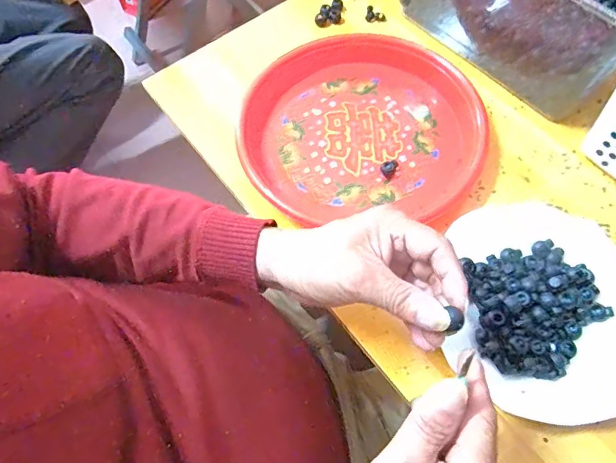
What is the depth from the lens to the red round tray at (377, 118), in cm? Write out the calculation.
Opposite edges: (237, 130), (490, 130)
Physical size across the line of sight ≈ 27.2 cm
Size in pixels = 490 - 237 = 253 px
Focal length ≈ 450 px
Depth = focal length * physical size / size in pixels = 450 * 27.2 / 253 = 48.4 cm
